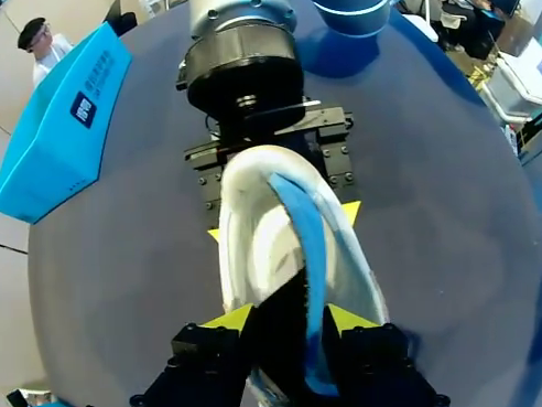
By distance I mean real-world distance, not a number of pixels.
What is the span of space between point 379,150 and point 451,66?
271mm

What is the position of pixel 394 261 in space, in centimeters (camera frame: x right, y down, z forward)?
(11.8, 5.5, 19.6)

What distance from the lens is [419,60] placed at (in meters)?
0.276

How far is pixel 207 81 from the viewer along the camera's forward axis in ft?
0.339

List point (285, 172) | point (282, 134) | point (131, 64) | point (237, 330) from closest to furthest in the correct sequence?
point (237, 330), point (285, 172), point (282, 134), point (131, 64)

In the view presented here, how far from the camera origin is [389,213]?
21.1 centimetres

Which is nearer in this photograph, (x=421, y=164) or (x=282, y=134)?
(x=282, y=134)

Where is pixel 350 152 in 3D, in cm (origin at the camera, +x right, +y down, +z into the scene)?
(8.6, -5.6, 24.0)

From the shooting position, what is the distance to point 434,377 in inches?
5.67

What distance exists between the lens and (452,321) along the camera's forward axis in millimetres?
161

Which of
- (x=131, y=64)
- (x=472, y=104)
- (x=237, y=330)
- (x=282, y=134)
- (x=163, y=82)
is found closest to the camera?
(x=237, y=330)

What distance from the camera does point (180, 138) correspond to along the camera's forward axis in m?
0.289

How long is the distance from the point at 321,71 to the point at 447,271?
0.302m

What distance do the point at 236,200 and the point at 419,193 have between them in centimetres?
19.4

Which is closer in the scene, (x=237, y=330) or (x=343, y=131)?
(x=237, y=330)

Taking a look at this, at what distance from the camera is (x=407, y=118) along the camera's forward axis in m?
0.243

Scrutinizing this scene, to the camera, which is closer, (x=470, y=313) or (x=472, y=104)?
(x=470, y=313)

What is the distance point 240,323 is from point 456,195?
0.256 metres

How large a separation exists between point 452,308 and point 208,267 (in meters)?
0.258

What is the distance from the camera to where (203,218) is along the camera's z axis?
0.801ft

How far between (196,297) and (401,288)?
20.5 cm

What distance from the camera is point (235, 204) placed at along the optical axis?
5.23 inches

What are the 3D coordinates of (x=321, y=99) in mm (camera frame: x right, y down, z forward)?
(61, -132, 271)
